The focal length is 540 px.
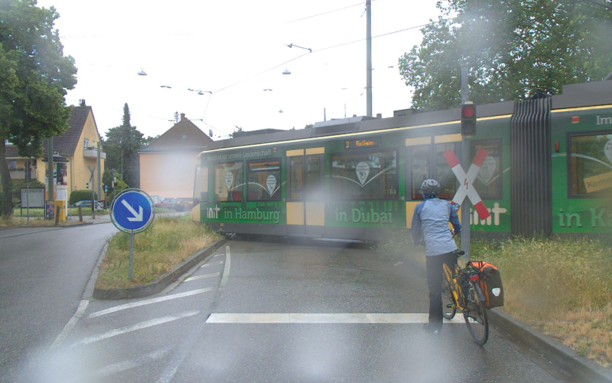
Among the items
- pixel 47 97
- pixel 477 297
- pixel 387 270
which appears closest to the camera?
pixel 477 297

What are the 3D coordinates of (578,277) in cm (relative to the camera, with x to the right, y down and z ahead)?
(347, 104, 683)

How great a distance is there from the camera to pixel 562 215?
10.9 m

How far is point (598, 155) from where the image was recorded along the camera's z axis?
10453mm

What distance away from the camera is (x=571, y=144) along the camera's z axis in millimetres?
10848

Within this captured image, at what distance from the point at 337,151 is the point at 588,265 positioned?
8.77m

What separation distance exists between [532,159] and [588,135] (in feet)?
3.71

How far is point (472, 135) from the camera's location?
12.1 metres

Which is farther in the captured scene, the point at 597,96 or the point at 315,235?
the point at 315,235

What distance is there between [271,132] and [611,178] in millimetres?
10384

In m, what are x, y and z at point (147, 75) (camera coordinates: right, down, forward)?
(-10.34, -7.21, 35.71)

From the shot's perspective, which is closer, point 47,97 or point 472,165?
point 472,165

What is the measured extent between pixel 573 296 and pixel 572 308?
296mm

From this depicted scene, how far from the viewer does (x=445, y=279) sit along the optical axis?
5996 millimetres

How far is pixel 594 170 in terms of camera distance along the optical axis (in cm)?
1056

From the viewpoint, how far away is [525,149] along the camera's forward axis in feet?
37.1

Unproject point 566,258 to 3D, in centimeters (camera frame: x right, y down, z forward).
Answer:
(354, 87, 731)

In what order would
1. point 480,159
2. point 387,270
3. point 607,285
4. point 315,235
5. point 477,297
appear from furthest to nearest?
1. point 315,235
2. point 387,270
3. point 480,159
4. point 607,285
5. point 477,297

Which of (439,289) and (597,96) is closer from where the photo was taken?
(439,289)

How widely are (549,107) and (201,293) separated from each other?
7875mm

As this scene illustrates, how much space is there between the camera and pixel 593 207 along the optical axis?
34.6 feet

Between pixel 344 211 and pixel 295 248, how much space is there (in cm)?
163

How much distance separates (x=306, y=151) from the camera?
15.6 metres
